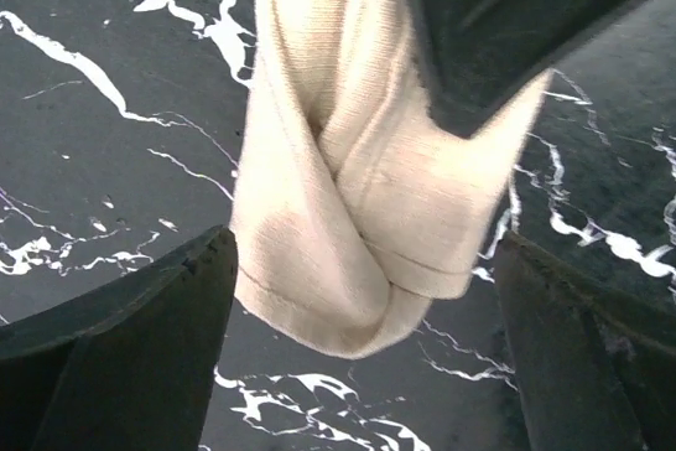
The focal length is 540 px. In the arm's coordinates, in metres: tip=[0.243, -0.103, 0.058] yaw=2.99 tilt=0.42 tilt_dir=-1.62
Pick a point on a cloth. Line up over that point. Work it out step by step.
Cloth: pixel (368, 193)
Going straight down, the gripper lands at: (367, 200)
Offset right in the image ≈ 0.001 m
Offset up in the image ≈ 0.002 m
Image right, in the arm's axes = (cos(yaw), sin(yaw)) = (cos(2.99), sin(2.99)) = (-0.989, 0.151)
Image up, in the arm's axes = (-sin(yaw), cos(yaw)) = (-0.151, -0.989)
Move = offset right × image right + offset up × image up = 0.001 × (-0.989, 0.151) + 0.002 × (-0.151, -0.989) = (-0.001, -0.002) m
New position = tip + move = (0.243, -0.103) + (-0.001, -0.002) = (0.242, -0.105) m
Length of the move = √((-0.001)² + (-0.002)²) = 0.002 m
Lined up already (within 0.02 m)? 0.002 < 0.02, so yes
